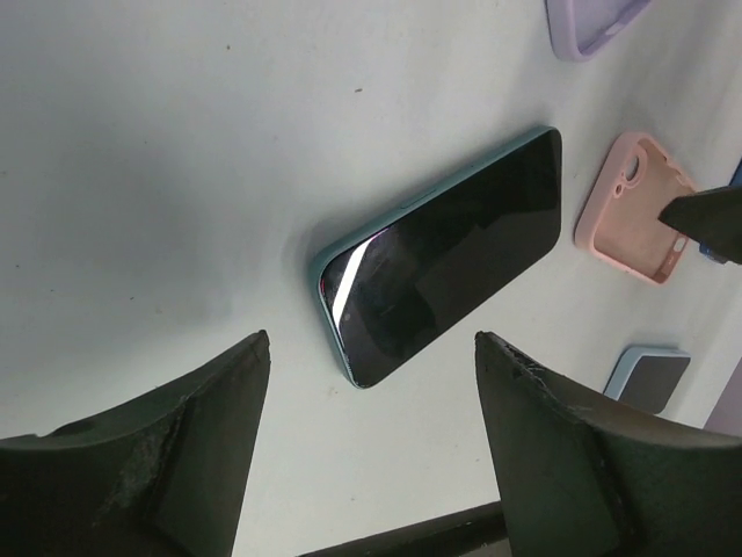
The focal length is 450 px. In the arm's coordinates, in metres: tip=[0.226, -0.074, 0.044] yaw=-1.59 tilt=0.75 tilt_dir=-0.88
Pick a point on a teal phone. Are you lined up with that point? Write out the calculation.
Teal phone: at (392, 284)
Where the gripper would land if it went straight down: (329, 305)
Offset right in the picture ≈ 0.030 m
Offset up in the picture ≈ 0.000 m
Picture right, in the arm's axes = (cos(yaw), sin(yaw)) = (cos(-1.59), sin(-1.59)) = (-0.019, -1.000)
Picture up, in the arm's axes = (-sin(yaw), cos(yaw)) = (1.000, -0.019)
Move = offset right × picture right + offset up × picture up = 0.030 × (-0.019, -1.000) + 0.000 × (1.000, -0.019) = (-0.001, -0.030) m
New position = tip + move = (0.226, -0.074) + (-0.001, -0.030) = (0.225, -0.104) m
Length of the move = √((-0.001)² + (-0.030)²) = 0.030 m
Lined up (within 0.02 m)? 0.030 ≥ 0.02, so no
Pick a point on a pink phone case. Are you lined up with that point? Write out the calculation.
Pink phone case: at (622, 231)
Where the gripper would land if it went straight down: (329, 305)
Offset right in the picture ≈ 0.228 m
Offset up in the picture ≈ -0.019 m (as if seen from straight overhead; perspective puts the point's pixel above the landing spot)
Picture right, in the arm's axes = (cos(yaw), sin(yaw)) = (cos(-1.59), sin(-1.59)) = (-0.019, -1.000)
Picture up, in the arm's axes = (-sin(yaw), cos(yaw)) = (1.000, -0.019)
Move = offset right × picture right + offset up × picture up = 0.228 × (-0.019, -1.000) + (-0.019) × (1.000, -0.019) = (-0.023, -0.228) m
New position = tip + move = (0.226, -0.074) + (-0.023, -0.228) = (0.203, -0.302) m
Length of the move = √((-0.023)² + (-0.228)²) = 0.229 m
Lined up (within 0.02 m)? 0.229 ≥ 0.02, so no
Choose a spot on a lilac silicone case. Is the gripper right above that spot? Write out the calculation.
Lilac silicone case: at (583, 26)
Where the gripper would land if it went straight down: (329, 305)
Offset right in the picture ≈ 0.145 m
Offset up in the picture ≈ 0.098 m
Picture right, in the arm's axes = (cos(yaw), sin(yaw)) = (cos(-1.59), sin(-1.59)) = (-0.019, -1.000)
Picture up, in the arm's axes = (-sin(yaw), cos(yaw)) = (1.000, -0.019)
Move = offset right × picture right + offset up × picture up = 0.145 × (-0.019, -1.000) + 0.098 × (1.000, -0.019) = (0.095, -0.147) m
New position = tip + move = (0.226, -0.074) + (0.095, -0.147) = (0.321, -0.221) m
Length of the move = √(0.095² + (-0.147)²) = 0.175 m
Lined up (within 0.02 m)? 0.175 ≥ 0.02, so no
